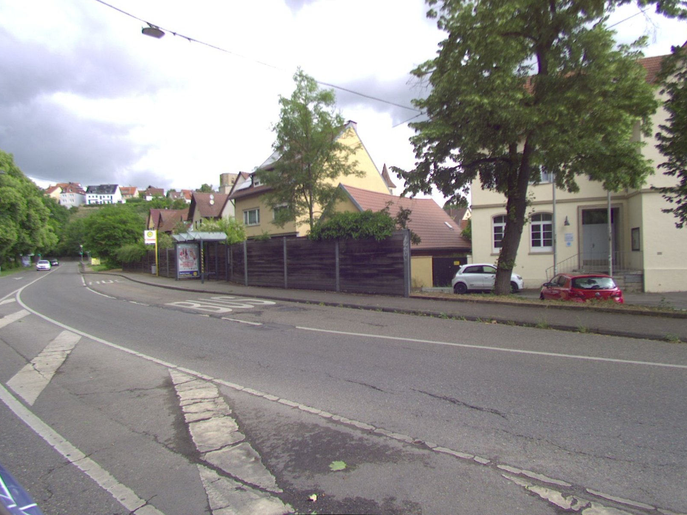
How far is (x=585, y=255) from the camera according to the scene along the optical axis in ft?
78.0

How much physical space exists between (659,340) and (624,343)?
55cm

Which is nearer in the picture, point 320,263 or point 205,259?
point 320,263

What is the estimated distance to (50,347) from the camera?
7.52m

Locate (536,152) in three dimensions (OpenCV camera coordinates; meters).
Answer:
(5.11, -2.72, 11.49)

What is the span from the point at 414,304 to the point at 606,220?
55.9ft

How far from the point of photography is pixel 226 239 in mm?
23042

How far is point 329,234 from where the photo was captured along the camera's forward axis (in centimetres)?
1531

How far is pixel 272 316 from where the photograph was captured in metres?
11.3

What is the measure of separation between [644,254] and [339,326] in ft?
57.9

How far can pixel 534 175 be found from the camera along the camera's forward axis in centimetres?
1476

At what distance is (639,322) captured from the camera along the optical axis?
26.6 ft

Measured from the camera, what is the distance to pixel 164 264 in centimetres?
3041

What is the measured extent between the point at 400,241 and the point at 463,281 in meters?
10.5

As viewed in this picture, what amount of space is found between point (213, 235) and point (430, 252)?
14.6m

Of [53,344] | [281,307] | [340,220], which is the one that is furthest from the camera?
[340,220]

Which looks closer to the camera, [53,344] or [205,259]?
[53,344]

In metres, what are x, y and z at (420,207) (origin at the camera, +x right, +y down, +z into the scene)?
(6.55, -4.19, 36.62)

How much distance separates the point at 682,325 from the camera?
305 inches

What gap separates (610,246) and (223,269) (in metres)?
21.3

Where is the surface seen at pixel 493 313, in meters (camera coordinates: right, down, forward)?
(3.42, 1.24, 9.85)

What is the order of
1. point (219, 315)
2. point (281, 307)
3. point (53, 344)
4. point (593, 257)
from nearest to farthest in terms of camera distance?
point (53, 344)
point (219, 315)
point (281, 307)
point (593, 257)

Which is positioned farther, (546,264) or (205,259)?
(205,259)
